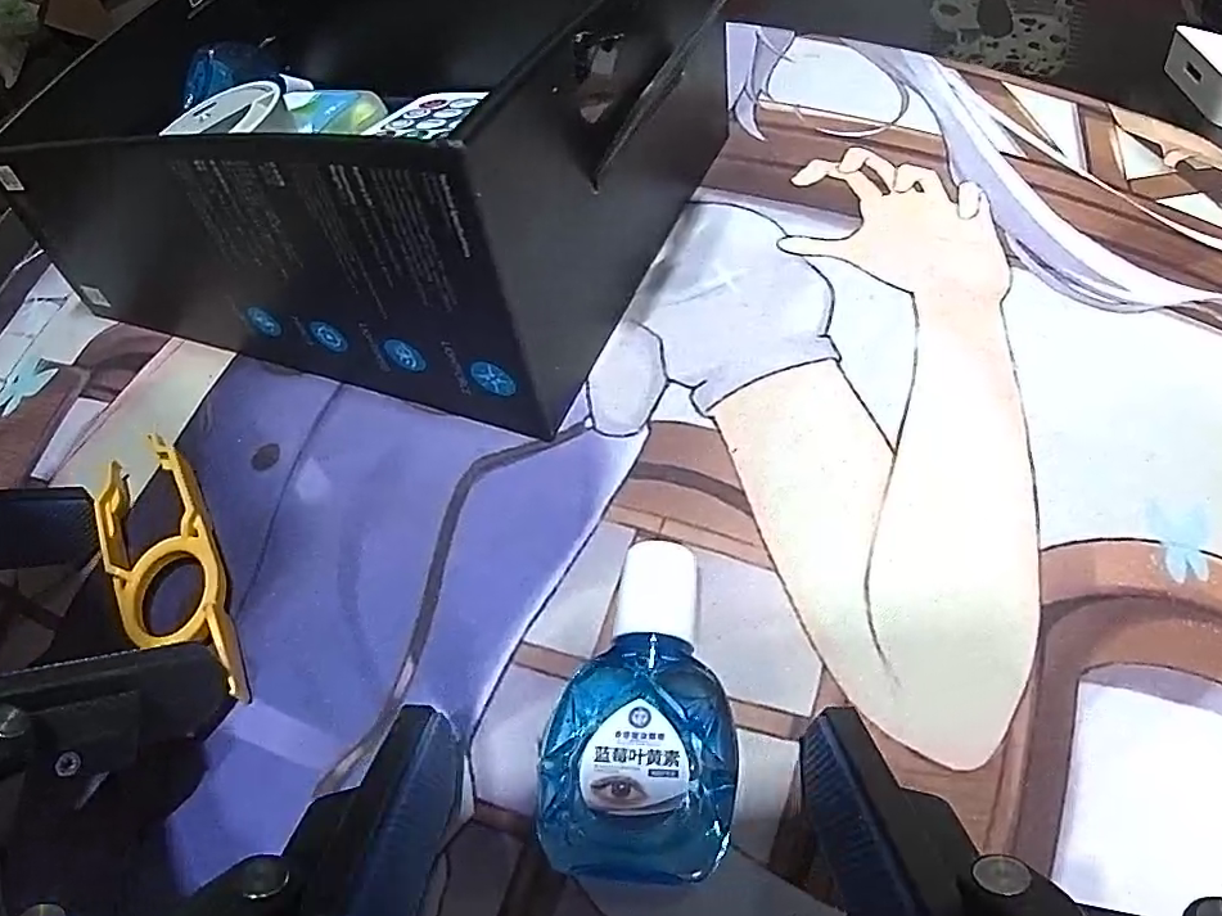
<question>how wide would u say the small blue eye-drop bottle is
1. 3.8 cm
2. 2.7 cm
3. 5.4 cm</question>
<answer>2</answer>
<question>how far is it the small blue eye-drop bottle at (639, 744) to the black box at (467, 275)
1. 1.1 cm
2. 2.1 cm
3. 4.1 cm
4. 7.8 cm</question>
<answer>4</answer>
